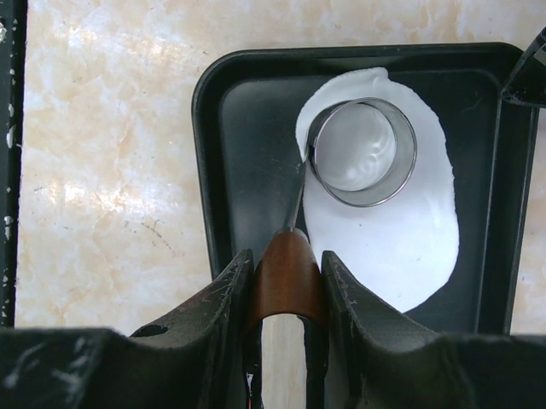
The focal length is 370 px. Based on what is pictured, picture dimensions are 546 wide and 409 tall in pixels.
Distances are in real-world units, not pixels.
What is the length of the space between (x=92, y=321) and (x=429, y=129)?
29.9 cm

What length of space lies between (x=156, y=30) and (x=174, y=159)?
8.5cm

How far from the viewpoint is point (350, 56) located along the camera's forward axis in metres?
0.235

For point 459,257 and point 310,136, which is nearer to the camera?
point 310,136

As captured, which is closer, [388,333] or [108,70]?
[388,333]

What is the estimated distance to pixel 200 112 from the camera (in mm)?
239

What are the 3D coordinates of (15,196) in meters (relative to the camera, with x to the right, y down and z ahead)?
(-0.178, -0.006, 0.267)

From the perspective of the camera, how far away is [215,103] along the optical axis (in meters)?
0.253

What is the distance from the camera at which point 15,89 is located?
9.78 inches

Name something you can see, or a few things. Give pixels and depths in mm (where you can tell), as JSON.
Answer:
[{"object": "tray", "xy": [236, 152], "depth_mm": 267}, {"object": "dough", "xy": [398, 230], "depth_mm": 284}, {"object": "metal ring cutter", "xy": [362, 152]}, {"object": "brown wooden handle", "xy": [286, 281], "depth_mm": 110}]

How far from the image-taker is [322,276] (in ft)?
0.396

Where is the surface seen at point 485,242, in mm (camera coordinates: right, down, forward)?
(181, 32, 299)

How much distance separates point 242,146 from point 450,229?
0.175 metres

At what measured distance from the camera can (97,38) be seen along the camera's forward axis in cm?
24.3

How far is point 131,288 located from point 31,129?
13.1cm

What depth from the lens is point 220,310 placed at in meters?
0.086

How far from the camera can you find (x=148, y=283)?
0.291 metres

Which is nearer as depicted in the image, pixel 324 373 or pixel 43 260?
pixel 324 373
